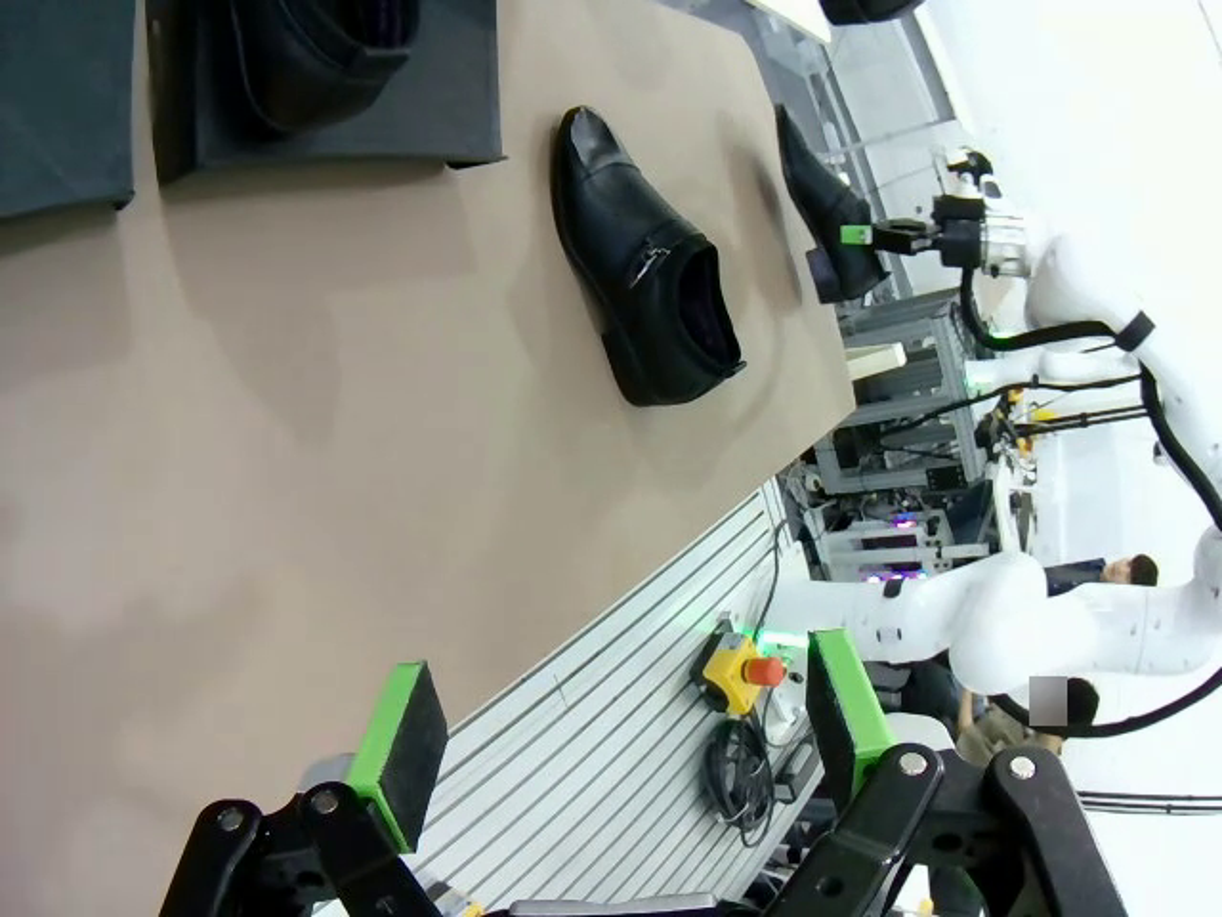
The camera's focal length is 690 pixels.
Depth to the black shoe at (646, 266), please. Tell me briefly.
Approximately 525 mm.
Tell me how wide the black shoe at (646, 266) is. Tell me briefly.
Somewhere near 102 mm.
